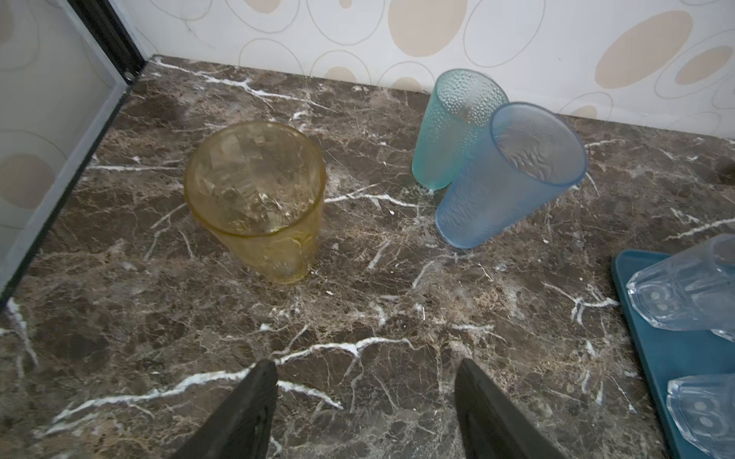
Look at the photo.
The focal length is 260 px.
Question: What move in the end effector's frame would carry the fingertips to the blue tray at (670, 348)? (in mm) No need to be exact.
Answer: right by 350, down by 160, forward by 142

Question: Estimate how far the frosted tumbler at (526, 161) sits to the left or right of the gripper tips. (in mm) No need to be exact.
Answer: right by 155

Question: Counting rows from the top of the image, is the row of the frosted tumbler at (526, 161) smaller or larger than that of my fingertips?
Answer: smaller

